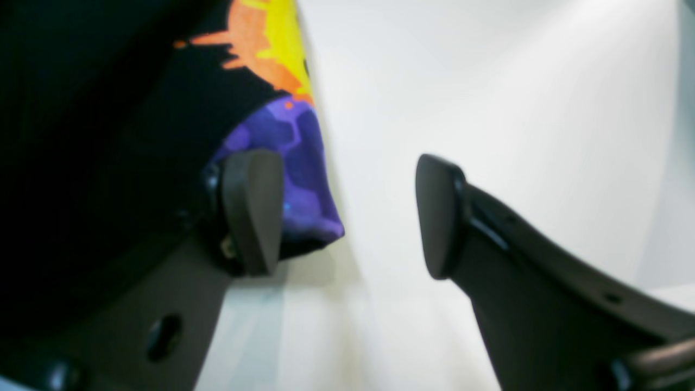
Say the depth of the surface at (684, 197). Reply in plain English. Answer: The distance from the camera to the surface at (684, 197) is 0.241 meters.
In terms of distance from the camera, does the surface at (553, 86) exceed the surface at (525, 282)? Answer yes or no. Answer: Yes
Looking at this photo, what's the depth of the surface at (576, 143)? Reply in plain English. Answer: From where the picture was taken, the surface at (576, 143) is about 0.239 meters away.
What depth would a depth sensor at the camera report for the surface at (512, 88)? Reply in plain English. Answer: Seen from the camera, the surface at (512, 88) lies at a depth of 0.241 meters.
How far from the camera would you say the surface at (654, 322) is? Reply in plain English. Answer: By my estimate, the surface at (654, 322) is 0.044 meters from the camera.
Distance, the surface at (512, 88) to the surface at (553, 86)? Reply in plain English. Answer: From the surface at (512, 88) to the surface at (553, 86) it is 0.038 meters.
